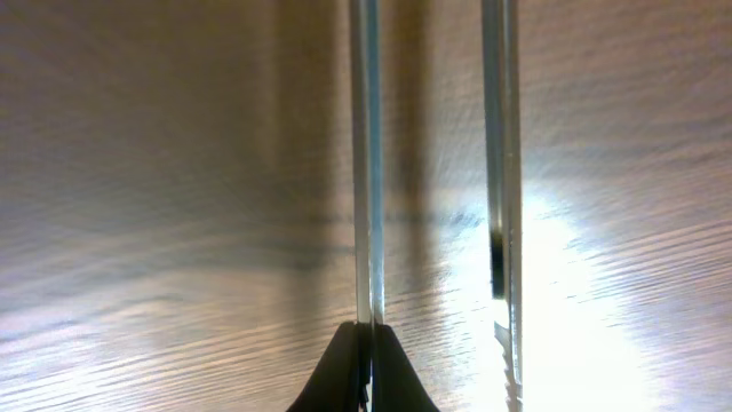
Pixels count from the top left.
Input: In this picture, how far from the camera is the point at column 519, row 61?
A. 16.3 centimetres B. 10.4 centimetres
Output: B
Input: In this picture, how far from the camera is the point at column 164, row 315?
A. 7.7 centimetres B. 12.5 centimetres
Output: B
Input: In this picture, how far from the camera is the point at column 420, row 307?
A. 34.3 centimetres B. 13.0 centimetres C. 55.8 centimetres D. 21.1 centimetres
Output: B
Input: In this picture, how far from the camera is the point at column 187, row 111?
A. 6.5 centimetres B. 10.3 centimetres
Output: B
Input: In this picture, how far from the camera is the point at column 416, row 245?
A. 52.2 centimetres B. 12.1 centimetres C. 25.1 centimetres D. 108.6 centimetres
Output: B
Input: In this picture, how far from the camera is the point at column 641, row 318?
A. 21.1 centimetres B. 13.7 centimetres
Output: B
